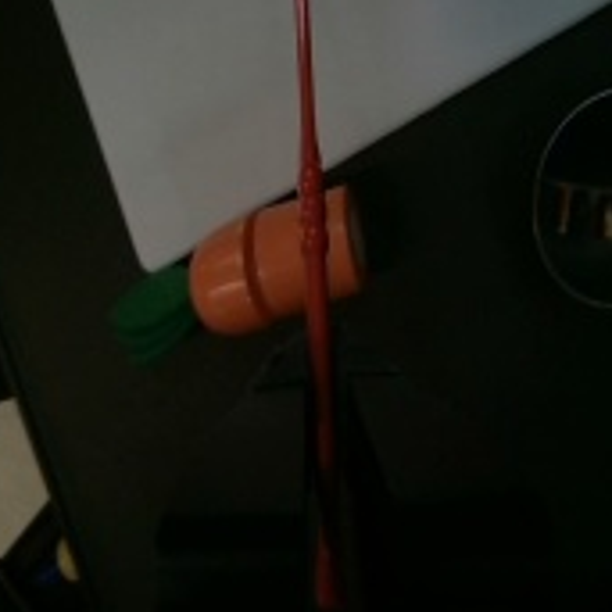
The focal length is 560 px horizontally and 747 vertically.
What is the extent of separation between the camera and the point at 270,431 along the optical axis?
0.313 ft

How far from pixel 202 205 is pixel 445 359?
123 mm

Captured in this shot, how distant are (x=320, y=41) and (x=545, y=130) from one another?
0.309 feet

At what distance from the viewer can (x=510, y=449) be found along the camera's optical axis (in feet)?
0.790

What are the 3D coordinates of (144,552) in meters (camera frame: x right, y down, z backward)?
(-0.091, 0.104, -0.314)

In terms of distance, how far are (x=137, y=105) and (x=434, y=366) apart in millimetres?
166

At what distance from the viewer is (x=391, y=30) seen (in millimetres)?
225

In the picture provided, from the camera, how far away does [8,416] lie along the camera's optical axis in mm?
1335

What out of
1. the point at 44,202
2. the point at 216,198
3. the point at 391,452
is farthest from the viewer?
the point at 44,202

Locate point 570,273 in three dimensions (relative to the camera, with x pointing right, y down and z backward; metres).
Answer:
(0.104, -0.009, -0.220)

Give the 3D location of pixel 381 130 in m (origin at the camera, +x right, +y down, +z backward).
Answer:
(0.031, -0.055, -0.233)

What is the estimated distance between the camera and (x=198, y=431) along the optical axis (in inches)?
11.35

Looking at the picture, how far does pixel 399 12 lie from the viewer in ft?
0.733

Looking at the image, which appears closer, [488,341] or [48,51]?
[488,341]

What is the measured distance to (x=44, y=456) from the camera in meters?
0.323

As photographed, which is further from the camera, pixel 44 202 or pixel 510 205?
pixel 44 202

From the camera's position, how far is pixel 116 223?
0.925ft

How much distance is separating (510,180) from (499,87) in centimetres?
2.7

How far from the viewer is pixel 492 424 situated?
0.791 ft

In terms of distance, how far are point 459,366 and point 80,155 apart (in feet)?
0.659

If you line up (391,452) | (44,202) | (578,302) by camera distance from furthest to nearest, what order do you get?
(44,202) → (578,302) → (391,452)

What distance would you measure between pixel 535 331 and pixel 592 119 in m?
0.064

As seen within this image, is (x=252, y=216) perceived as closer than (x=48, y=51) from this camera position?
Yes
